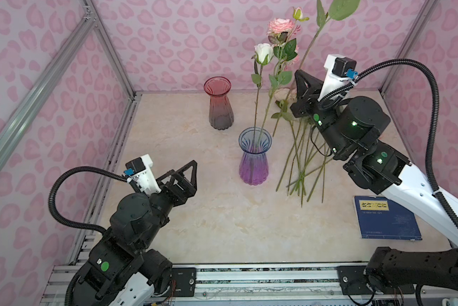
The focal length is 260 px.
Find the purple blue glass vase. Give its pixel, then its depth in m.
(254, 142), 0.853 m
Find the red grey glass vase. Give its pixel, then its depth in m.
(218, 87), 0.995 m
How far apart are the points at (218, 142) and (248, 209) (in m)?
0.292
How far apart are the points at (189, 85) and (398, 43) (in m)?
0.914
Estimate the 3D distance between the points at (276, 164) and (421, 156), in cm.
56.8
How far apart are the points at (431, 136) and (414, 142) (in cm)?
70.9
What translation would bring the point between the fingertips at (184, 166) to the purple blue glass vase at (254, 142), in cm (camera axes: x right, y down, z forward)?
18.7, -4.4, 17.0
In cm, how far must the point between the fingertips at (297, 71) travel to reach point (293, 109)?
9.9
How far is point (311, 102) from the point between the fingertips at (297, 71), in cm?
10.5
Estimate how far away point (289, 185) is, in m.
0.927
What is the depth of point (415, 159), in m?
1.054
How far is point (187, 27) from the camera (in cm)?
102.6
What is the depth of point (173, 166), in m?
0.994
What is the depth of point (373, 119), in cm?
42.2
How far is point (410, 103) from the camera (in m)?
1.092
